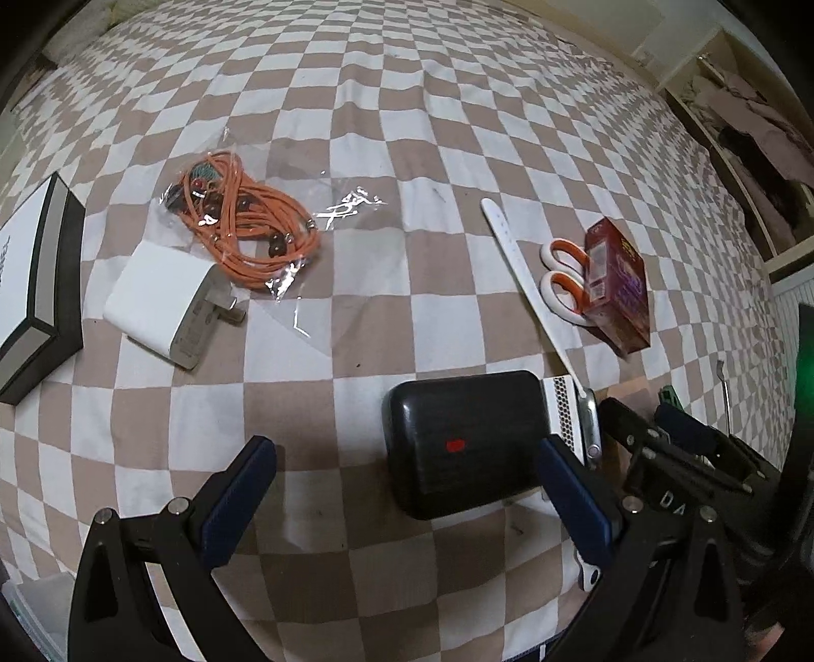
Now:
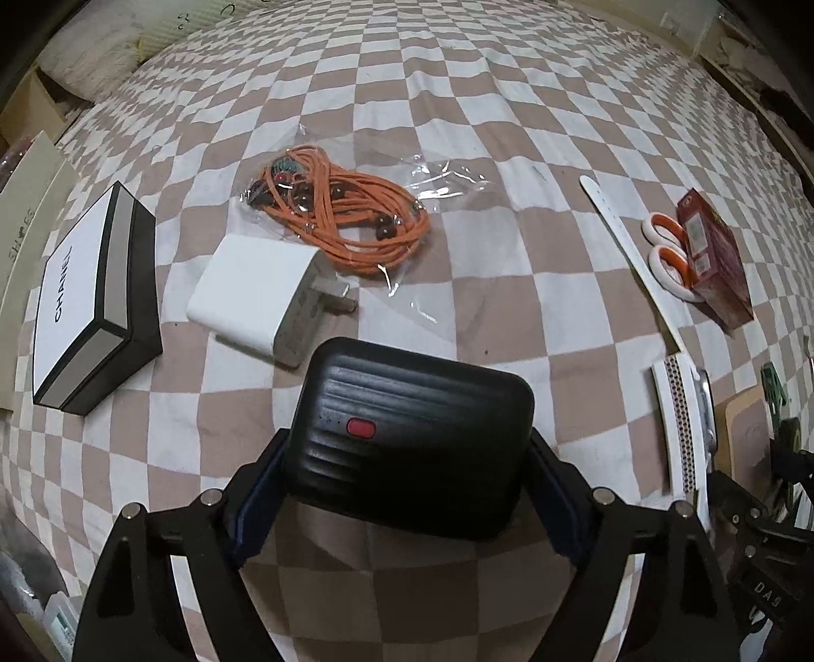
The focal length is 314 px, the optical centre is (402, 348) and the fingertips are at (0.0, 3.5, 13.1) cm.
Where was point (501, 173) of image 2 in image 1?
[401, 194]
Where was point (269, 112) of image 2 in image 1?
[202, 109]
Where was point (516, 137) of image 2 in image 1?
[427, 156]
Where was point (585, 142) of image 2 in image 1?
[501, 164]
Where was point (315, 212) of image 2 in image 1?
[220, 223]
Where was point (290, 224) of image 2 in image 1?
[198, 233]
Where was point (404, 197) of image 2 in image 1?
[300, 214]
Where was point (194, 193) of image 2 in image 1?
[122, 188]
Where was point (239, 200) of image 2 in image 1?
[159, 202]
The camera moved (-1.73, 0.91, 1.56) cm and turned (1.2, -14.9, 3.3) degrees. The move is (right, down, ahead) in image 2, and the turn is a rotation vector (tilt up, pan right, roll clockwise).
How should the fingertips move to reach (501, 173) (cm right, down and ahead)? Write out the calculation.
Same point in image 1: (401, 194)
Lens distortion: too large to triangulate
Depth by eye ≈ 14.8 cm
Right of the camera ≈ 5.5 cm
Down from the camera ≈ -9.7 cm
From the fingertips = (right, down, depth) − fingertips = (5.5, -9.7, 14.8) − (0.0, 3.5, 13.1) = (5.5, -13.2, 1.7) cm
Between the fingers? no
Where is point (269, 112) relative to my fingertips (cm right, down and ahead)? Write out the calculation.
Same point in image 1: (202, 109)
Lens distortion: too large to triangulate
Depth by eye ≈ 17.4 cm
Right of the camera ≈ -10.3 cm
Down from the camera ≈ -18.1 cm
From the fingertips = (right, down, depth) − fingertips = (-10.3, -18.1, 17.4) − (0.0, 3.5, 13.1) = (-10.3, -21.6, 4.3) cm
Between the fingers? no
